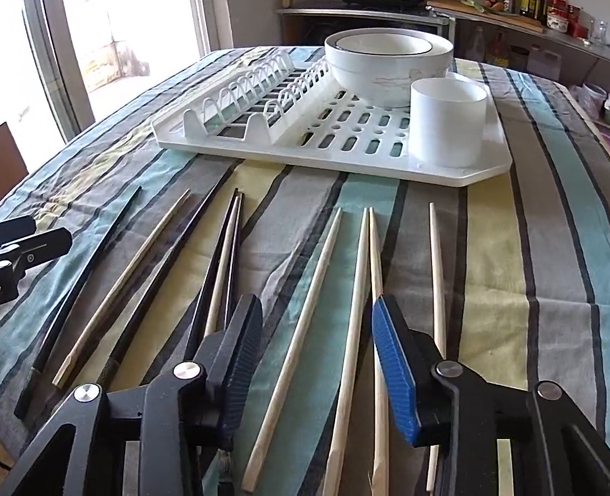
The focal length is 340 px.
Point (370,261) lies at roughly 22.1cm from the camera.
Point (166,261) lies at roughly 23.1cm from the camera.
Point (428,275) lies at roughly 20.8cm from the camera.
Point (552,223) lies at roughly 22.8cm from the camera.
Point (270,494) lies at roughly 12.9cm from the camera.
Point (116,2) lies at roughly 172.2cm from the camera.
